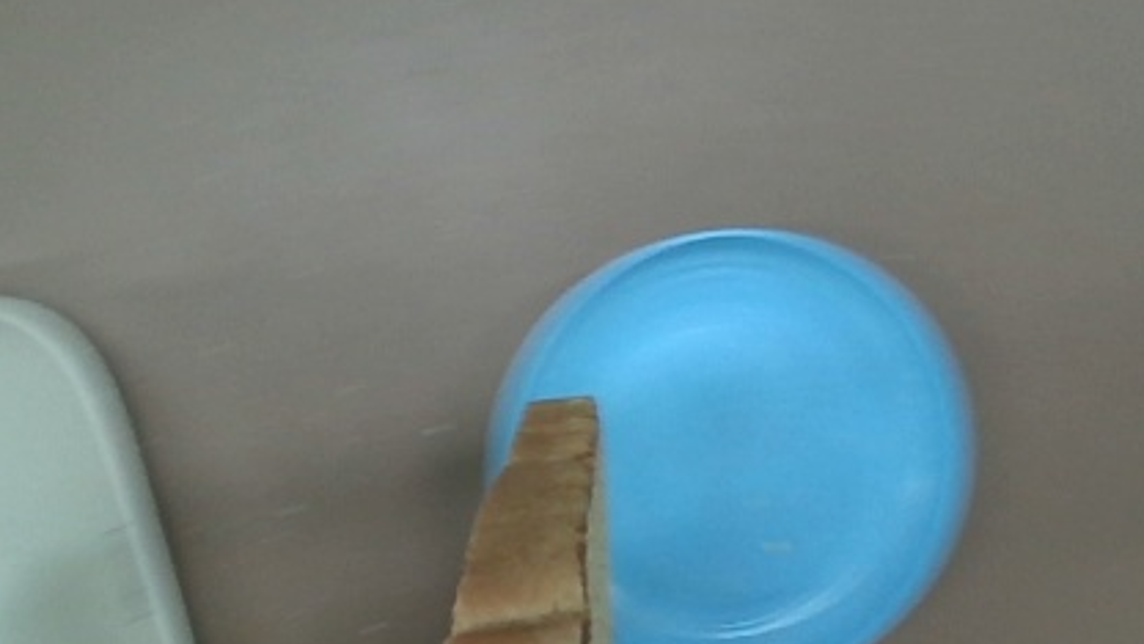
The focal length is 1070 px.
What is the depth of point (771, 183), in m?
0.453
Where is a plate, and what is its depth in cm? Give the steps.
Pixel: (787, 430)
Edge pixels: (619, 259), (876, 640)
Size in the image = √((876 − 619)² + (640 − 259)²) = 460 px
Real size ≈ 20.1 cm
Depth = focal length × real size / size in the image = 1070 × 20.1 / 460 = 46.8 cm
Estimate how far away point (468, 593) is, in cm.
14.0
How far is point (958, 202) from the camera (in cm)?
46.1
